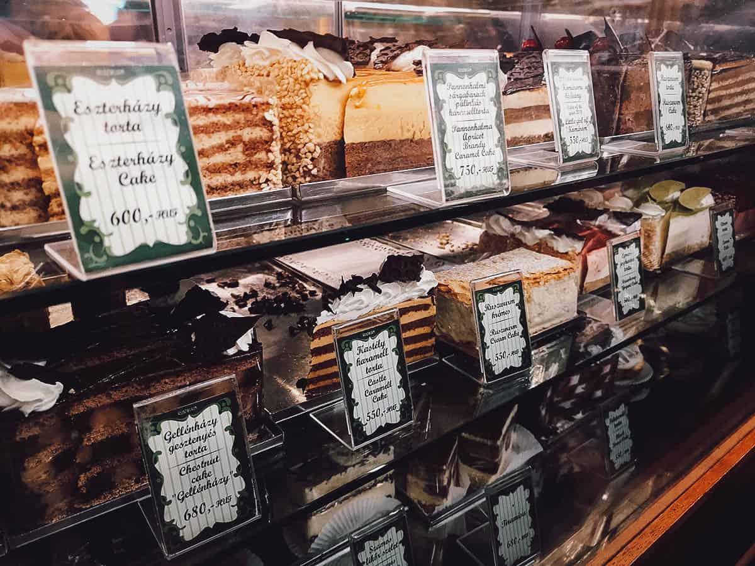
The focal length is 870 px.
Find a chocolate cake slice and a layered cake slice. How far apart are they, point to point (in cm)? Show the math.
Chocolate cake slice: at (372, 300), depth ≈ 58.5 cm
Layered cake slice: at (297, 94), depth ≈ 52.9 cm
Difference in the image plane ≈ 13.5 cm
Depth difference = 58.5 − 52.9 = 5.6 cm
Straight-line distance = √(difference in the image plane² + depth difference²) = √(13.5² + 5.6²) = 14.6 cm
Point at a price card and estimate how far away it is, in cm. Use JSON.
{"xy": [121, 153], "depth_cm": 39.0}
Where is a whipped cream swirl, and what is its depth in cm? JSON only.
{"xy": [284, 50], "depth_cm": 52.7}
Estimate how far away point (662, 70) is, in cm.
62.0
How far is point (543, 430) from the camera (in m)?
0.672
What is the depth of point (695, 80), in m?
0.753
